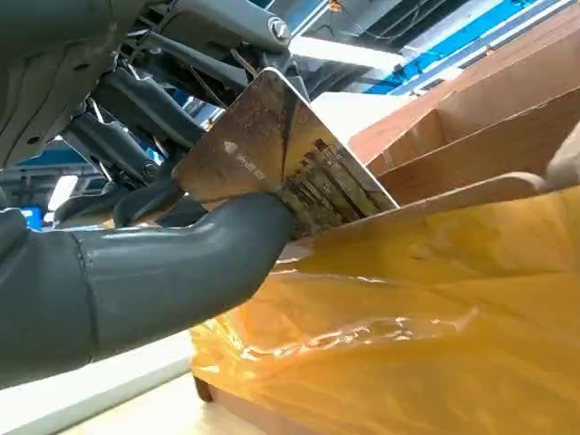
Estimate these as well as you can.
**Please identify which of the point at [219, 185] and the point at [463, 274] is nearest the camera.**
The point at [463, 274]

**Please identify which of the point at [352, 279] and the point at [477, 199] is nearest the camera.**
The point at [477, 199]

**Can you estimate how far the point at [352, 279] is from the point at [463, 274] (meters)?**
Approximately 0.027 m

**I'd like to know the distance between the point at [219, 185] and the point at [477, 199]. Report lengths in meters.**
Approximately 0.064 m

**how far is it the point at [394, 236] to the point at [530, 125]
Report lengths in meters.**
Approximately 0.036 m

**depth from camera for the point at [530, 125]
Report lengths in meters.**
Approximately 0.082 m

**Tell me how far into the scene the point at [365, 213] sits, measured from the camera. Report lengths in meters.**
Approximately 0.086 m

